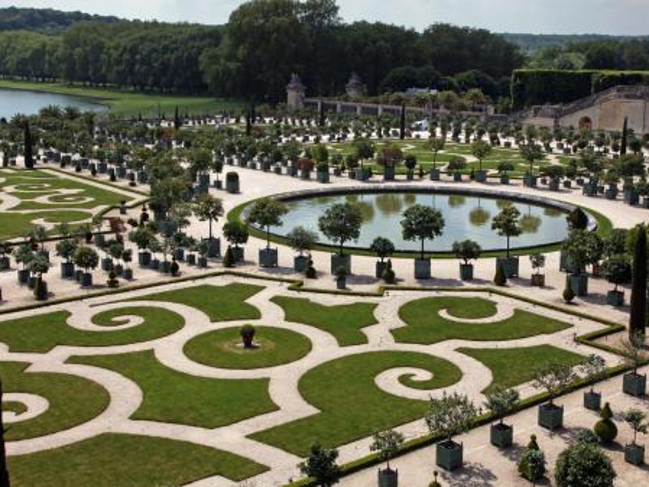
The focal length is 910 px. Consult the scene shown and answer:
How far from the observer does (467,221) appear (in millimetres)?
65969

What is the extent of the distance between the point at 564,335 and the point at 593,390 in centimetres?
711

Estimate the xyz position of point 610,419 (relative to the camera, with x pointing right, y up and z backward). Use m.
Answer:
(9.79, -6.03, -31.06)

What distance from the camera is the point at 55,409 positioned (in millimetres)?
32385

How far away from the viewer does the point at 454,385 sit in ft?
114

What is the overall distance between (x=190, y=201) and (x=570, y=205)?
29.1 metres

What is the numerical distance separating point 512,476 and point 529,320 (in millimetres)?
15716

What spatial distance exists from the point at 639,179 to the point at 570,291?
116ft

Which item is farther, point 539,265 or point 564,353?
point 539,265

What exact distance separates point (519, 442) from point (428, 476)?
13.0 ft

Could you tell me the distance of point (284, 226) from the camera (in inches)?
2494

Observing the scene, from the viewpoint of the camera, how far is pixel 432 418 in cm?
2809

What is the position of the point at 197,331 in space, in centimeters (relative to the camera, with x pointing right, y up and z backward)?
(-573, -397, -4070)

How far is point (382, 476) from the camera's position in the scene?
1040 inches

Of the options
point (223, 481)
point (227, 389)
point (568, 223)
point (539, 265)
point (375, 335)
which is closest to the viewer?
point (223, 481)

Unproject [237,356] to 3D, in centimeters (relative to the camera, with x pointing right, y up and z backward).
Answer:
(-360, -468, -3753)

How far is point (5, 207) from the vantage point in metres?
70.9

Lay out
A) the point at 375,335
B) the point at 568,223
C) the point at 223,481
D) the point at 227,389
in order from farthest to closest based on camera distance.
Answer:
the point at 568,223, the point at 375,335, the point at 227,389, the point at 223,481

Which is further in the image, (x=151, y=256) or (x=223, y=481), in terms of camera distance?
(x=151, y=256)

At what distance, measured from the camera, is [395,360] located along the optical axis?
3715 cm

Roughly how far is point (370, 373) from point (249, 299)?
11.7 metres

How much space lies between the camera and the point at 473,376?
35.5 meters
